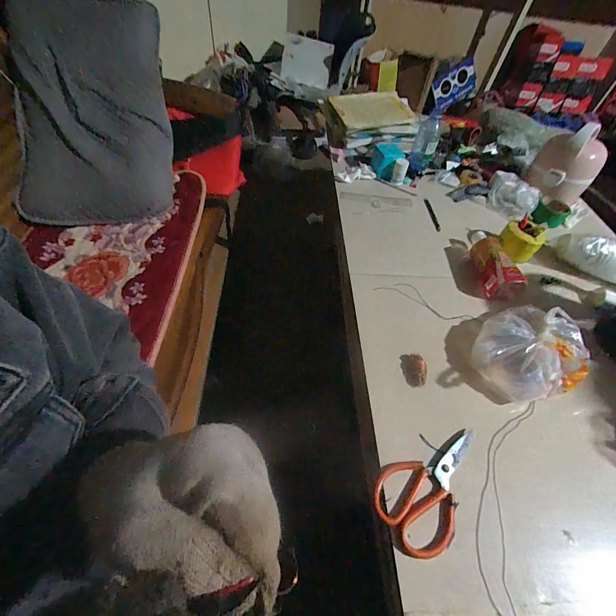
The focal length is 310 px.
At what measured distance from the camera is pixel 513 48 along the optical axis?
192.4 centimetres

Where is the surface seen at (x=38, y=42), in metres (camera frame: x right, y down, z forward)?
(-0.679, -0.671, 0.797)

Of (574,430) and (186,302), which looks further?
(186,302)

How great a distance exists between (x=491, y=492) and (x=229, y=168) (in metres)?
1.062

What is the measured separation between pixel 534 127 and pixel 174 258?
47.94 inches

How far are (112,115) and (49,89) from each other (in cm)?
15.4

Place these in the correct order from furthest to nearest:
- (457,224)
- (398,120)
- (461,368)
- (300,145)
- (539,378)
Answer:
1. (300,145)
2. (398,120)
3. (457,224)
4. (461,368)
5. (539,378)

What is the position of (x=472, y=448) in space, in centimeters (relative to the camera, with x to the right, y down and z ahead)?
(25.2, 21.5, 47.8)

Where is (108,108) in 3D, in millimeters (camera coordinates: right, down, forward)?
(-542, -546, 860)

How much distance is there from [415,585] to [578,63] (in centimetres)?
284.7

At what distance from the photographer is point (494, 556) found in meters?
0.401

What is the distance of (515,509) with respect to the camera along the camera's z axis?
0.434m

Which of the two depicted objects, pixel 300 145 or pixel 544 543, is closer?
pixel 544 543

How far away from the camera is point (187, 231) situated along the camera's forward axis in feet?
2.844

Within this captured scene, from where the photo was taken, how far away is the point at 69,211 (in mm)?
880

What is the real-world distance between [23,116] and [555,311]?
1.326m

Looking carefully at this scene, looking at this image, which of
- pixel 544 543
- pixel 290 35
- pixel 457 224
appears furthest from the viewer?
pixel 290 35

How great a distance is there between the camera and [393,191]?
2.913ft

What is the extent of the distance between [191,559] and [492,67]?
2.711 meters

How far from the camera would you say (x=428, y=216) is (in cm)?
84.2

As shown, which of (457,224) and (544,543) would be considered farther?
(457,224)

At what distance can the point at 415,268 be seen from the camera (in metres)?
0.719

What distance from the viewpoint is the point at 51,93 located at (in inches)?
32.85
